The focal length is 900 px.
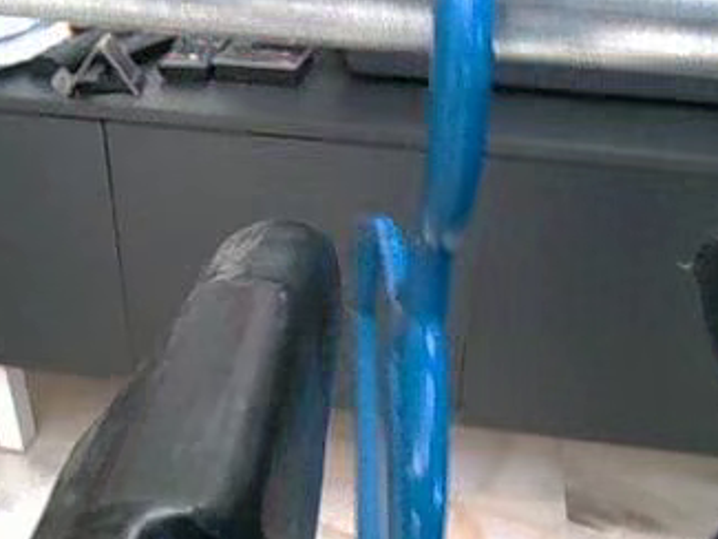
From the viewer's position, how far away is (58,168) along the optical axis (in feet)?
3.096

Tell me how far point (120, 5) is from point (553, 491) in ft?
3.725

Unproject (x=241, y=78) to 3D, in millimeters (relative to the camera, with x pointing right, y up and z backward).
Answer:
(-124, 204, -968)

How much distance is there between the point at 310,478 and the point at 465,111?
5.3cm

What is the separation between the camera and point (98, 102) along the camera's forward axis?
909 millimetres

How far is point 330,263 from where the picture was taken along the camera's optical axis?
0.098 m

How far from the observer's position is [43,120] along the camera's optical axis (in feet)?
3.008

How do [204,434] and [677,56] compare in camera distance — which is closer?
[204,434]

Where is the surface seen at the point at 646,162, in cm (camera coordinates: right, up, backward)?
(26.4, 9.8, -81.2)

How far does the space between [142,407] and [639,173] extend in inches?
31.68

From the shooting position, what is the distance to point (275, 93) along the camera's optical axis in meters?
0.928

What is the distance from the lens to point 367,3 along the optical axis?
139 mm

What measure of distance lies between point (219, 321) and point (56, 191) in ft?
3.087

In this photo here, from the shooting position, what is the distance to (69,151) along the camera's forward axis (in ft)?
3.051

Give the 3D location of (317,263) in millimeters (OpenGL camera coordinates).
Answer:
(-4, 1, -90)

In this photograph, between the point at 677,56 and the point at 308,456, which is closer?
the point at 308,456

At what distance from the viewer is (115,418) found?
6.6 centimetres

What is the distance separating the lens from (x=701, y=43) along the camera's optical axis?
0.437ft

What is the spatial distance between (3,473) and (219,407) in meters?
1.306
